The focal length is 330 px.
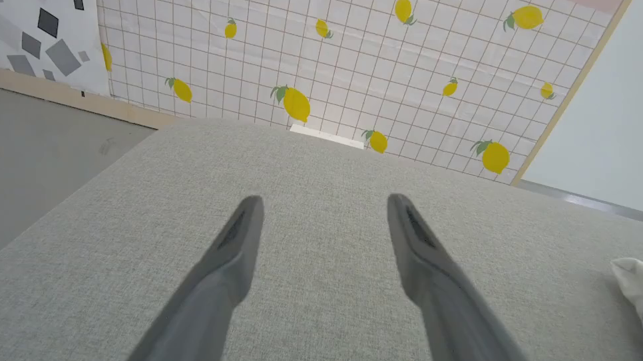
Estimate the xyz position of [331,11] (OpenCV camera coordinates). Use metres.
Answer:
(0.023, -0.422, 0.813)

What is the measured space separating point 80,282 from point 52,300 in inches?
0.72

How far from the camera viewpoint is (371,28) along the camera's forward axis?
32.43 inches

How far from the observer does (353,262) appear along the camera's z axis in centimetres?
26.9

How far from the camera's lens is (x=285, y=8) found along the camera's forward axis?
32.23 inches

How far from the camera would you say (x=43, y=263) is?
21.6 centimetres

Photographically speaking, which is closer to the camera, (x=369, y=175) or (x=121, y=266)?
(x=121, y=266)

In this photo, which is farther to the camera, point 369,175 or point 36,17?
point 36,17

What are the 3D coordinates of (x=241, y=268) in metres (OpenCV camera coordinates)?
(-0.022, 0.024, 0.088)

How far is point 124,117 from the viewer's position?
41.18 inches

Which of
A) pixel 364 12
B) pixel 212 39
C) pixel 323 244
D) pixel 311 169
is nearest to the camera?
pixel 323 244

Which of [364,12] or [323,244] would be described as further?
[364,12]

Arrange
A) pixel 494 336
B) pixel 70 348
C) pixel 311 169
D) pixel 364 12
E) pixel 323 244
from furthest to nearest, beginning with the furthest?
pixel 364 12 → pixel 311 169 → pixel 323 244 → pixel 70 348 → pixel 494 336

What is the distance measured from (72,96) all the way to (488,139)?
1299 millimetres

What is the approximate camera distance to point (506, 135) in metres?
0.923

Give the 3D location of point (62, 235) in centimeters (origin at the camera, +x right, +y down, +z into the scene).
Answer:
(-19.9, 4.2, 23.9)

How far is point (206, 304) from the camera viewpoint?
0.073 metres

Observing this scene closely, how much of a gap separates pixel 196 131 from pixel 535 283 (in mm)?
400

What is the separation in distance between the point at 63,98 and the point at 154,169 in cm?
101.4

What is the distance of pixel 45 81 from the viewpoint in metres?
1.006

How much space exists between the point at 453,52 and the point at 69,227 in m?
0.868

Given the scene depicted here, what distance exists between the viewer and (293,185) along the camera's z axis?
348mm

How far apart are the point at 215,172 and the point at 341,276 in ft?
0.576
